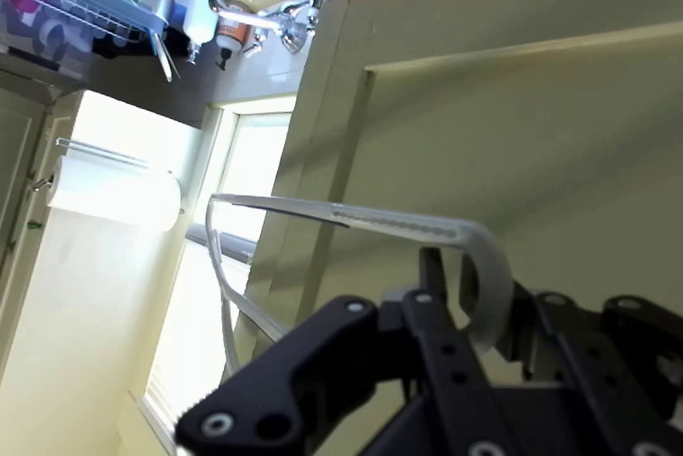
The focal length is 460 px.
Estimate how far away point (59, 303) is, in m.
1.22
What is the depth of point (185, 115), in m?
1.46
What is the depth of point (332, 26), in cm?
36.1
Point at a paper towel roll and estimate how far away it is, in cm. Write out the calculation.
Pixel: (109, 190)
Endpoints: (109, 218), (121, 164)
Span in the image = √((121 - 109)² + (218 - 164)²) = 55 px
Real span ≈ 14.9 cm
Distance from the camera = focal length × real span / span in the image = 460 × 14.9 / 55 = 124.6 cm
